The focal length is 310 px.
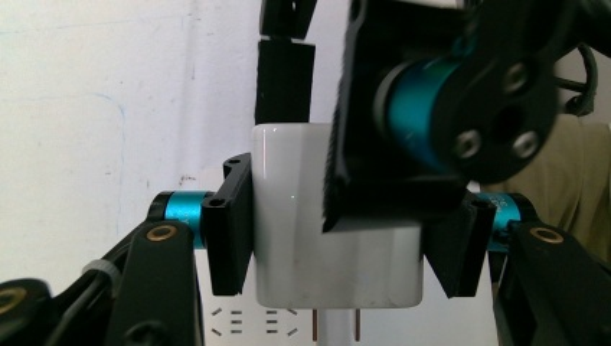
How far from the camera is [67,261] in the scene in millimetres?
263

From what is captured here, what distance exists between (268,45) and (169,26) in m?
0.22

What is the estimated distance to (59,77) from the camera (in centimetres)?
29.2

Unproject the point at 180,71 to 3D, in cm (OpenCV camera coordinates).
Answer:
(-11.3, -9.2, 28.3)

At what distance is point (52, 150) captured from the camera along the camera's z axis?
0.919 ft

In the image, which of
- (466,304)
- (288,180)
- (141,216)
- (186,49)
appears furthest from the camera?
(186,49)

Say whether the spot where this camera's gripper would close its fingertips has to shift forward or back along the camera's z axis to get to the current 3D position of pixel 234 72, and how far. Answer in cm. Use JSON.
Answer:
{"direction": "forward", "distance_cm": 16.7}

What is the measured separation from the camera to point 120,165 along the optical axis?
10.75 inches

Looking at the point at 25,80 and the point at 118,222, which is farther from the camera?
the point at 25,80

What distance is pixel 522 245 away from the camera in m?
0.06

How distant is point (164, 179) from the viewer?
26.8 cm

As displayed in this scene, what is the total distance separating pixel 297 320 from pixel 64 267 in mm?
206

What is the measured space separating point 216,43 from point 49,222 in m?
0.21

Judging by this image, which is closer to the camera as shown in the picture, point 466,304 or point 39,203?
point 466,304

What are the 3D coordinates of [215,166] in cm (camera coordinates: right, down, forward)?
(-7.7, -0.6, 26.6)

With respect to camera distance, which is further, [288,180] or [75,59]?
[75,59]

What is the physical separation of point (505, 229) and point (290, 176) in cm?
4.8

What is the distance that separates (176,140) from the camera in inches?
10.72

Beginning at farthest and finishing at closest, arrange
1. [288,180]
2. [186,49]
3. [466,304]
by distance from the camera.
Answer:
[186,49] > [466,304] > [288,180]

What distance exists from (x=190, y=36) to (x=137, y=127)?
9.6cm

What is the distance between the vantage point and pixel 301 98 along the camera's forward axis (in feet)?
0.41

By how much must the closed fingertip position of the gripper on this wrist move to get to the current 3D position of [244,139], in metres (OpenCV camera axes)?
(-0.062, -0.031, 0.156)

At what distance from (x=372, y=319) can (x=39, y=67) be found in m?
0.38

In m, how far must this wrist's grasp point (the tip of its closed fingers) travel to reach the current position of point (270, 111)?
0.04

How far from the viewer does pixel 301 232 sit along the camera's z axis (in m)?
0.07

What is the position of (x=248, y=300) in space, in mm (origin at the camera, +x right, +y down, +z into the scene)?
(-40, 89, 219)

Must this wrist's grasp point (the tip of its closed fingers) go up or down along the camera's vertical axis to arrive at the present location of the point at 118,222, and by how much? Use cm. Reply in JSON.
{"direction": "down", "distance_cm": 4.0}
